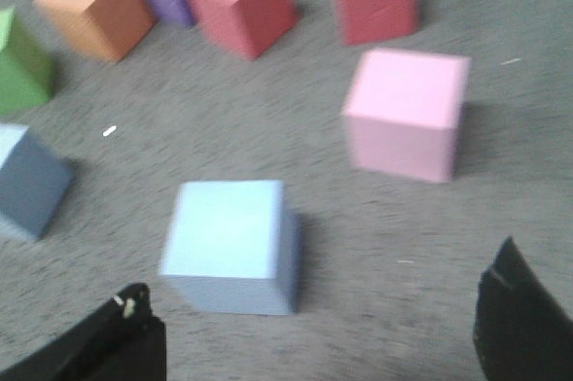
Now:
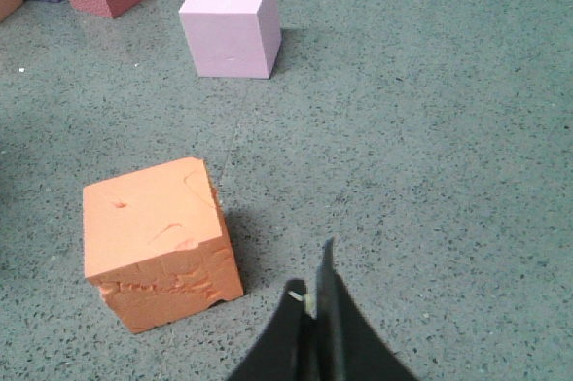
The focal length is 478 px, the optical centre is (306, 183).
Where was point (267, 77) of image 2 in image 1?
[443, 182]
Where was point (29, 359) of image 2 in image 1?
out of view
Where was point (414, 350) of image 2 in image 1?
out of view
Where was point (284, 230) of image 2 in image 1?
out of view
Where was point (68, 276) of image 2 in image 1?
out of view
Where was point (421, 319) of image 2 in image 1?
out of view
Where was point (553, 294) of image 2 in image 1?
out of view
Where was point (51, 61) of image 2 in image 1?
[187, 117]
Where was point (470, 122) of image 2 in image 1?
out of view
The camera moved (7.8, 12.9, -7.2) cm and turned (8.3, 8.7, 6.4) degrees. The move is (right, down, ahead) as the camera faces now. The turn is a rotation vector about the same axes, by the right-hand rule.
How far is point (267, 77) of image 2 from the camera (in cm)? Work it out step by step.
Match in image 1: (443, 182)
Lens distortion: small
With the camera's turn undone = (443, 182) rotated by (-8.3, -8.7, -6.4) degrees = (371, 240)
Disparity in y = 240 - 77 = 163 px
Pixels from centre = 240 - 183 = 57 px
Depth = (focal length * move down - pixels from centre * move ahead) / disparity = (478 * 12.9 - 57 * (-7.2)) / 163 = (6166.2 - (-410.4)) / 163 = 6576.6 / 163 = 40.3 cm
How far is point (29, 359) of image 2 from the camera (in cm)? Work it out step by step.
Match in image 1: out of view, so can't triangulate
Estimated depth ≈ 25.6 cm
